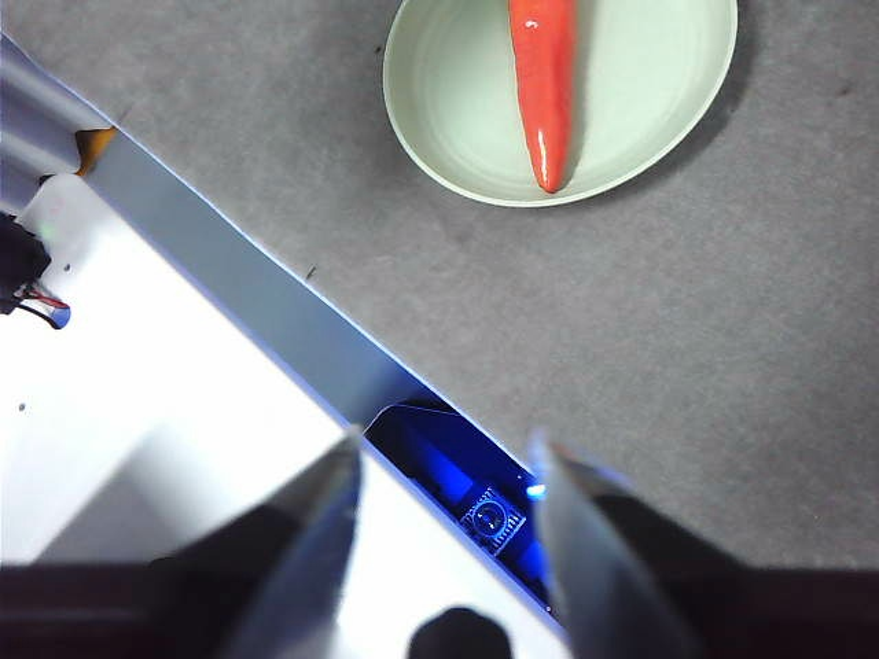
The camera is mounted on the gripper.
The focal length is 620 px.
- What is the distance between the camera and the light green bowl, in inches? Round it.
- Approximately 14 inches.
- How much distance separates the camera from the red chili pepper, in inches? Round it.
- Approximately 14 inches.
